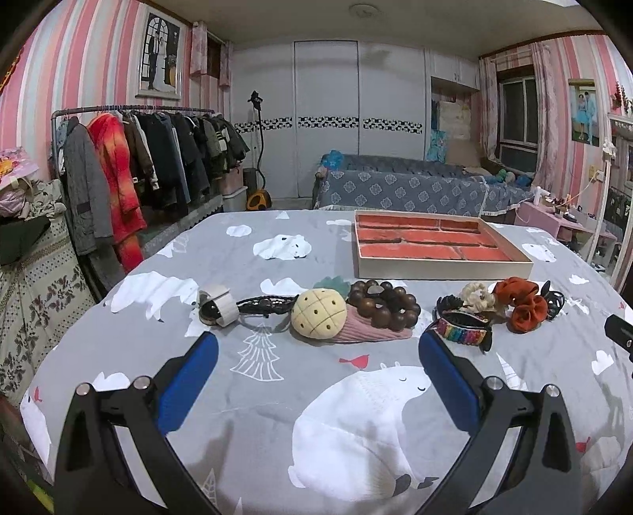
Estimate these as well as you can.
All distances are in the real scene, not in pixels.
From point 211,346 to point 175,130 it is 1.88 metres.
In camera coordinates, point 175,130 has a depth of 1.37 metres.
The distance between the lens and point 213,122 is 1.95 metres.
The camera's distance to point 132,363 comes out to 0.19 metres.
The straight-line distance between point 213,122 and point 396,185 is 1.81 metres.
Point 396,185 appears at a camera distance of 1.56 metres.
